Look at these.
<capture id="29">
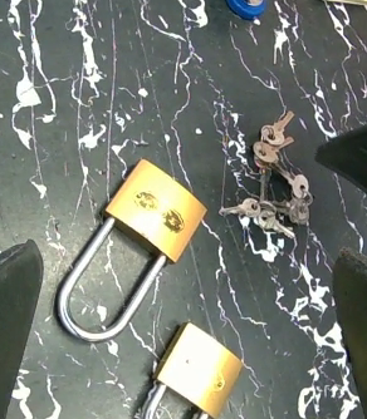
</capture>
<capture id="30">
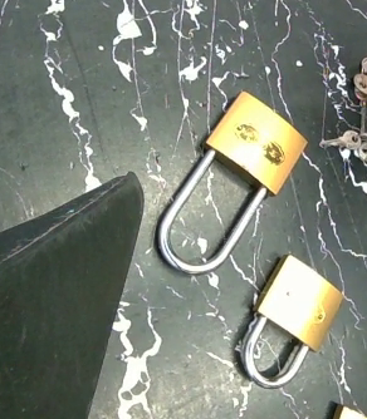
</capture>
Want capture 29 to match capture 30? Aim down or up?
down
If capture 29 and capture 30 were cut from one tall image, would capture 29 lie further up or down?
up
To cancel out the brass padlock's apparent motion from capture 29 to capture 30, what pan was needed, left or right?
right
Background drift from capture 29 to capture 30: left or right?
right
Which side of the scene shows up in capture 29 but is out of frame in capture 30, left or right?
right
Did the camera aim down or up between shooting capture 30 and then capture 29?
up
